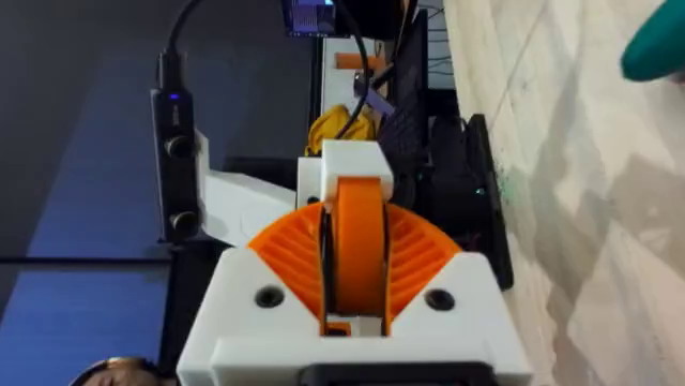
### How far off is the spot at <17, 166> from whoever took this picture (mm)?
About 2190 mm.

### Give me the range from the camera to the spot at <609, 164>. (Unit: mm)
The camera is 252 mm from the spot at <609, 164>.

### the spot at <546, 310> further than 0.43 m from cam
No

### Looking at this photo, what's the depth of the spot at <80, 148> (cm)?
222.8 cm from the camera.

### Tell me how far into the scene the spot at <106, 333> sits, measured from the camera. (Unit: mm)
2020 mm, roughly.

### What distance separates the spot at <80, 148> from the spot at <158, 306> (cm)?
Looks like 101.2 cm.

